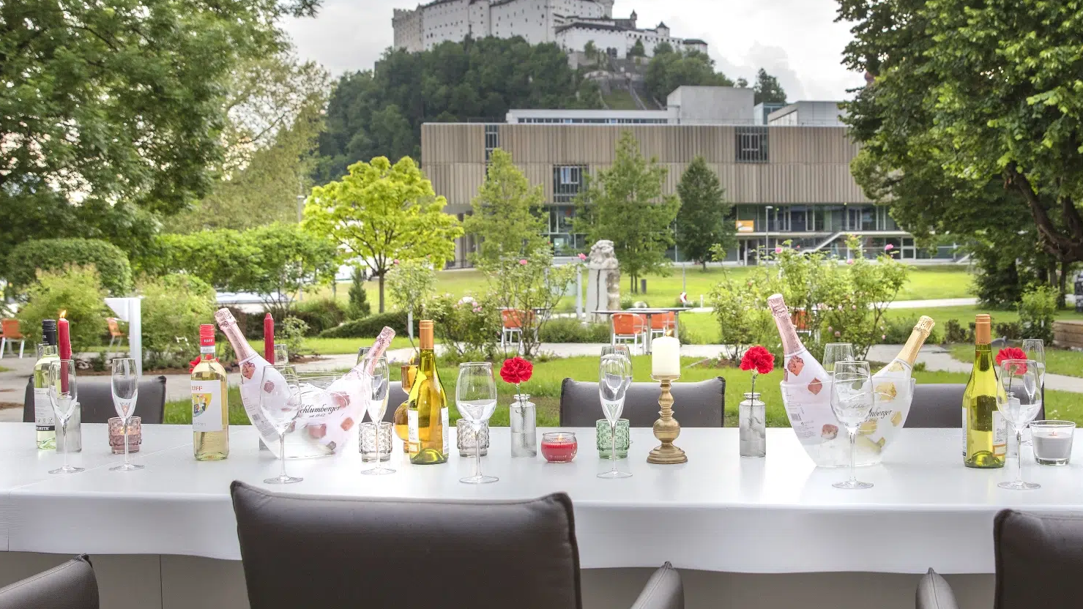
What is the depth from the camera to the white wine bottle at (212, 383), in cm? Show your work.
Edge pixels: (206, 323), (210, 460)
Actual size parallel to the image plane ~ 25.7 cm
Size in pixels = sqrt((210 - 206)**2 + (460 - 323)**2) = 137 px
Focal length ~ 1080 px
Distance = focal length * actual size / size in pixels = 1080 * 25.7 / 137 = 202.6 cm
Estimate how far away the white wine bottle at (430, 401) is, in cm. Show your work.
Edge pixels: (428, 320), (428, 464)
Actual size parallel to the image plane ~ 26.3 cm
Size in pixels = 464 - 320 = 144 px
Distance = focal length * actual size / size in pixels = 1080 * 26.3 / 144 = 197.2 cm
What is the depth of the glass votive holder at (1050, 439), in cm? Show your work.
Edge pixels: (1030, 428), (1075, 428)
Actual size parallel to the image plane ~ 7.7 cm
Size in pixels = 1075 - 1030 = 45 px
Distance = focal length * actual size / size in pixels = 1080 * 7.7 / 45 = 184.8 cm
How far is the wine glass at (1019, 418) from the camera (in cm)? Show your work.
Edge pixels: (1017, 348), (1019, 489)
Actual size parallel to the image plane ~ 24.1 cm
Size in pixels = sqrt((1019 - 1017)**2 + (489 - 348)**2) = 141 px
Distance = focal length * actual size / size in pixels = 1080 * 24.1 / 141 = 184.6 cm
